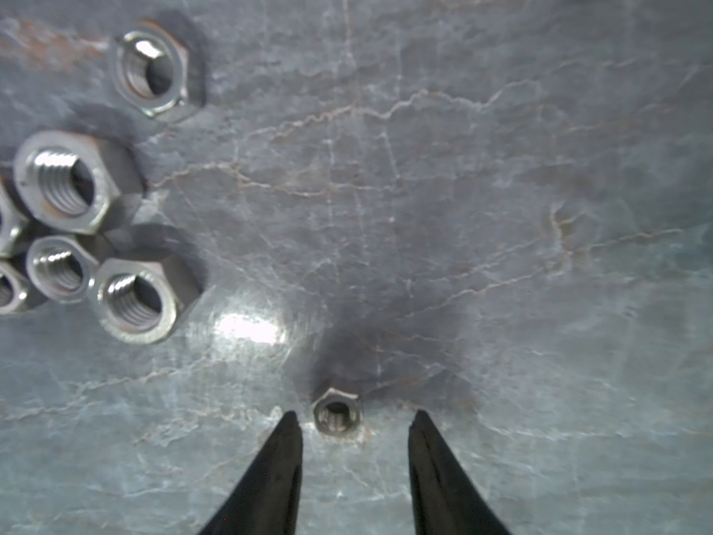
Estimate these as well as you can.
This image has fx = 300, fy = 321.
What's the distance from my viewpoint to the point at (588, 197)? Depth: 3.6 inches.
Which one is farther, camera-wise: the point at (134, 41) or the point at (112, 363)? That would be the point at (112, 363).
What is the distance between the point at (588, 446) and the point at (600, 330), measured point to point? Straight line: 1.8 inches.
